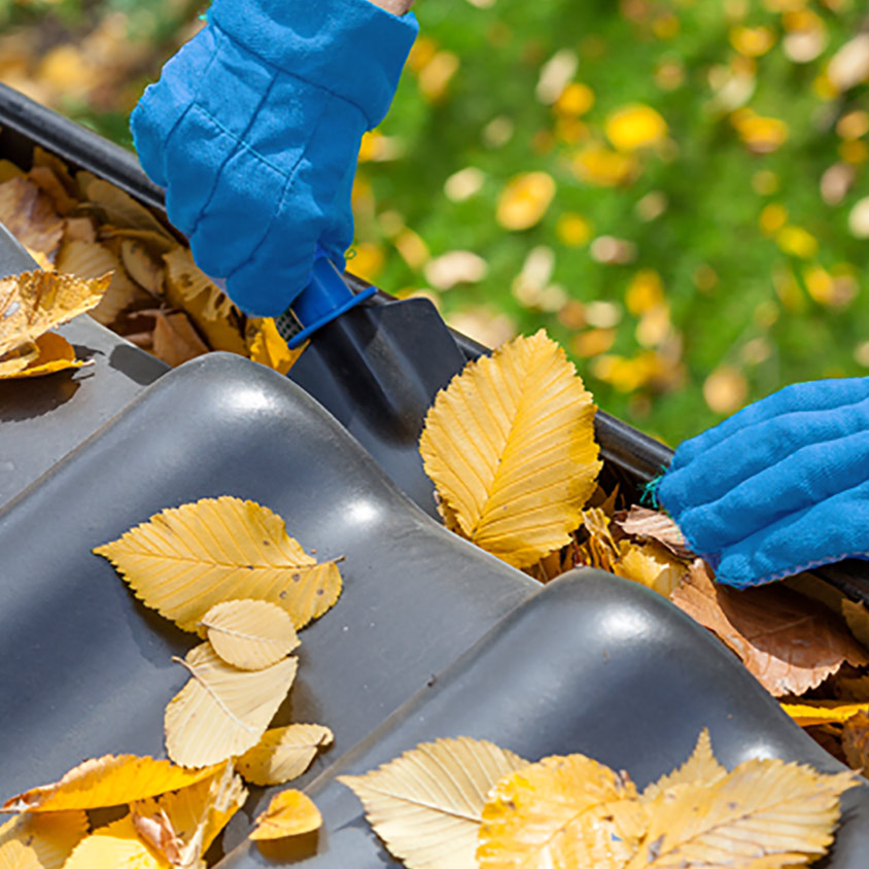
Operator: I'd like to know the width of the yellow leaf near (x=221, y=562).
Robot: 0.06 metres
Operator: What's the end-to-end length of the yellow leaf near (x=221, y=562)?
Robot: 0.11 metres
